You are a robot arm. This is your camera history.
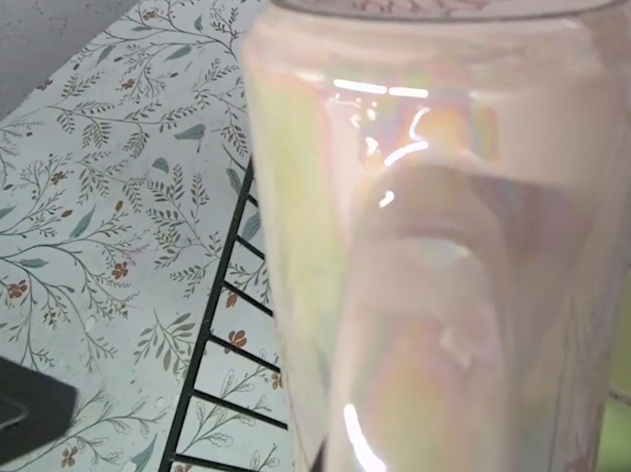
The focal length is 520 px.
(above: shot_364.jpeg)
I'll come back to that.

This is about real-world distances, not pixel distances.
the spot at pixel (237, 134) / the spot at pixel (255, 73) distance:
0.430 m
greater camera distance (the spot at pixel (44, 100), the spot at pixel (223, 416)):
the spot at pixel (44, 100)
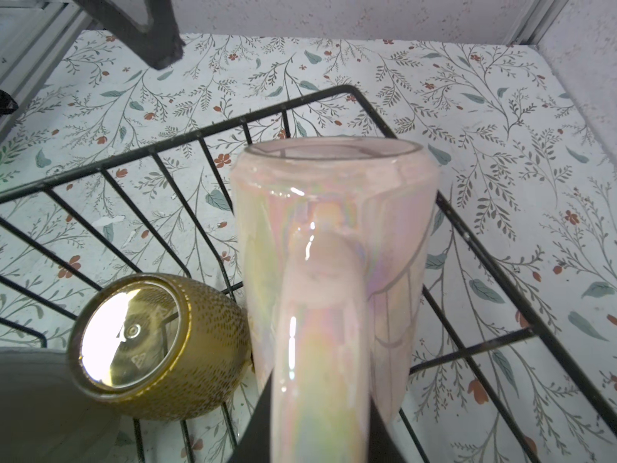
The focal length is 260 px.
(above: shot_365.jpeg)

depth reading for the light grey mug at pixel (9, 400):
0.117 m
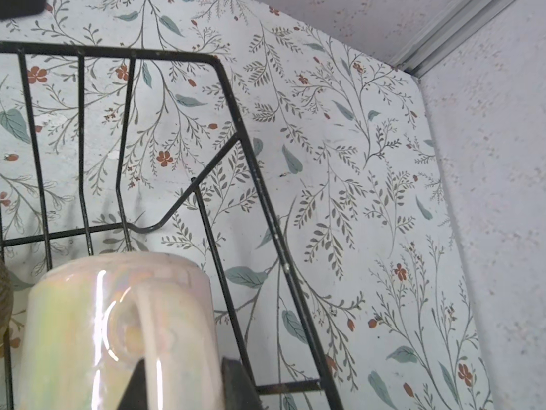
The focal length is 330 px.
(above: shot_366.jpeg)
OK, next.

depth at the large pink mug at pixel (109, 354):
0.094 m
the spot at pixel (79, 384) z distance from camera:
0.094 m
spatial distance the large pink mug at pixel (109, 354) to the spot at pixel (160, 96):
0.250 m
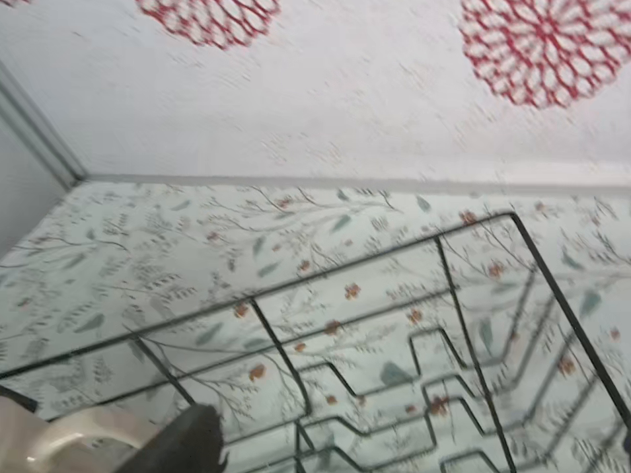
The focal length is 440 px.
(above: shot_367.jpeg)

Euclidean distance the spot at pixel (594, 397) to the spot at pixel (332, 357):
0.223 m
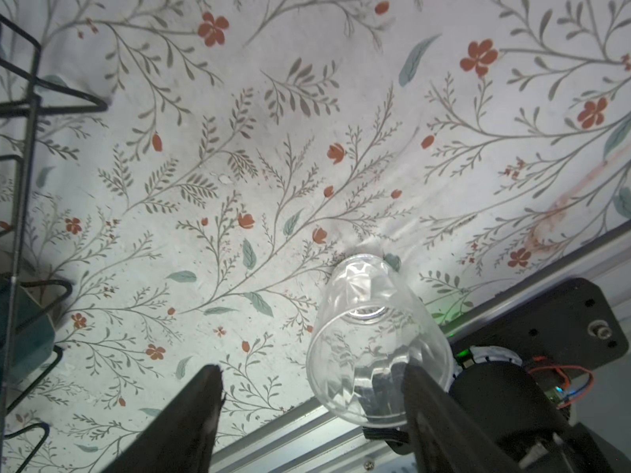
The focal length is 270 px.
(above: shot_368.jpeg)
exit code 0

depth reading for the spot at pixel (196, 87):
0.172 m
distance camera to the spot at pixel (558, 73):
0.155 m
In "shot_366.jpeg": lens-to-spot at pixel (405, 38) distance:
0.577 m
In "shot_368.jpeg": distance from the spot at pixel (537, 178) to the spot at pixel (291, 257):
0.176 m
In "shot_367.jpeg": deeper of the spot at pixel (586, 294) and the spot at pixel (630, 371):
the spot at pixel (586, 294)
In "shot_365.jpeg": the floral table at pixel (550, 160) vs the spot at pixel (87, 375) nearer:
the spot at pixel (87, 375)
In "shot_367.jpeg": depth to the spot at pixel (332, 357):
0.426 m
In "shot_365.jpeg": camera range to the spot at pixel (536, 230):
0.253 m
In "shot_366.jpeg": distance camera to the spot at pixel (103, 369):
0.093 m
